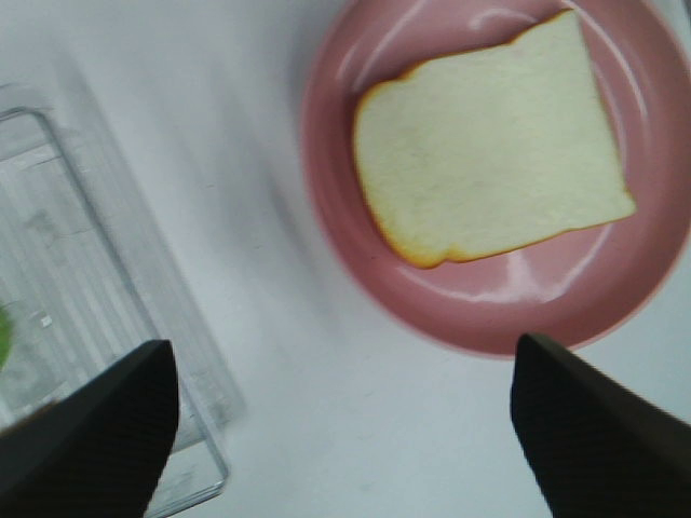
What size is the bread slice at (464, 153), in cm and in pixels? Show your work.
True size ≈ 12.5 cm
Endpoints: (361, 186), (604, 111)
Size in the image = √((604 - 361)² + (186 - 111)²) = 254 px
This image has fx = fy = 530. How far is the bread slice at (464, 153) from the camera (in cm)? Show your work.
Depth = focal length · true size / size in the image = 530 · 12.5 / 254 = 26.1 cm
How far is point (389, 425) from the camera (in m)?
0.298
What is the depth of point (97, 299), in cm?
27.4
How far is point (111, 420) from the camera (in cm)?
8.9
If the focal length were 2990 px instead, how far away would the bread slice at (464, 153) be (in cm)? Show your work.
Depth = focal length · true size / size in the image = 2990 · 12.5 / 254 = 147.1 cm
